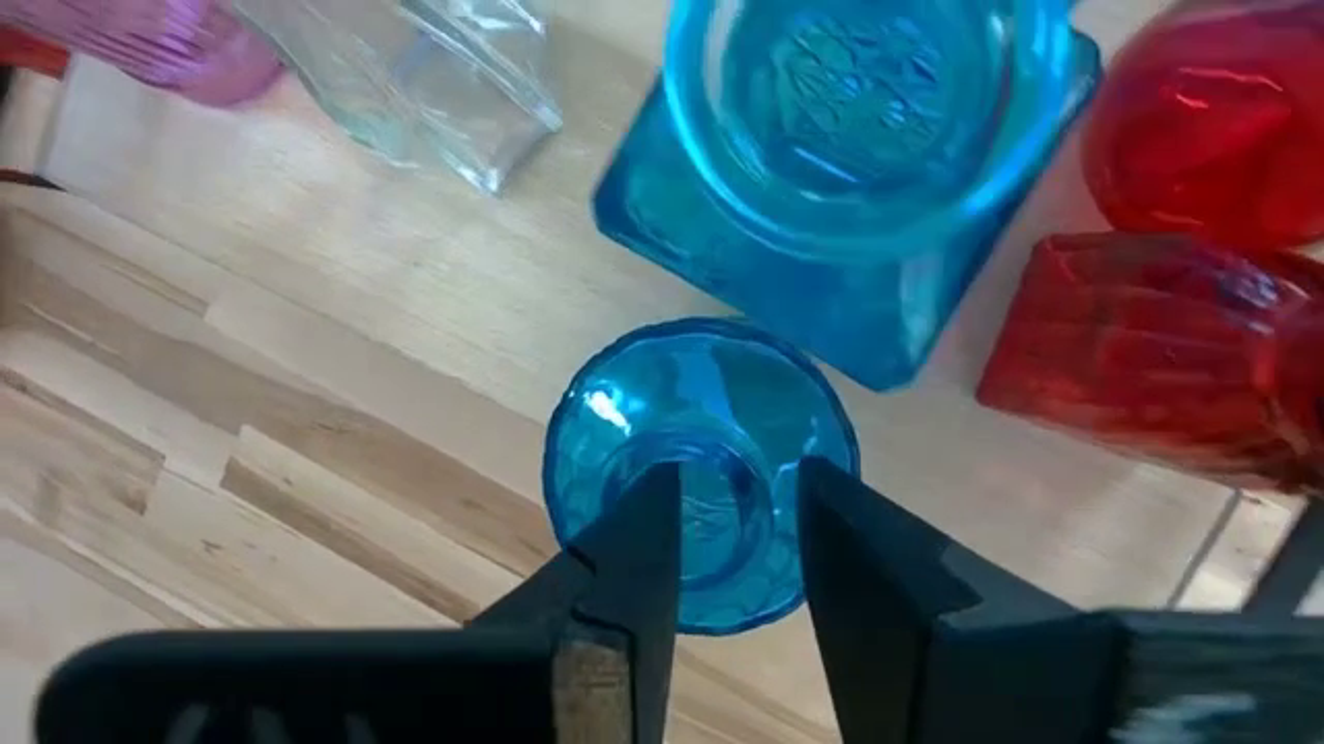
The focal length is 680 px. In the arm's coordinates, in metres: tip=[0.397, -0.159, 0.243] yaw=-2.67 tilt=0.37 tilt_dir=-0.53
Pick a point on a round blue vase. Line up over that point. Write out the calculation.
Round blue vase: at (704, 432)
Going straight down, the gripper lands at: (740, 487)
Offset right in the image ≈ -0.006 m
Offset up in the image ≈ 0.009 m
Image right, in the arm's axes = (cos(yaw), sin(yaw)) = (cos(-2.67), sin(-2.67)) = (-0.891, -0.454)
Image up, in the arm's axes = (-sin(yaw), cos(yaw)) = (0.454, -0.891)
Move = offset right × image right + offset up × image up = -0.006 × (-0.891, -0.454) + 0.009 × (0.454, -0.891) = (0.009, -0.005) m
Target = tip + move = (0.397, -0.159) + (0.009, -0.005) = (0.406, -0.164) m
Distance to move = √(0.009² + (-0.005)²) = 0.010 m
Lined up before the move (within 0.02 m)? 0.010 < 0.02, so yes
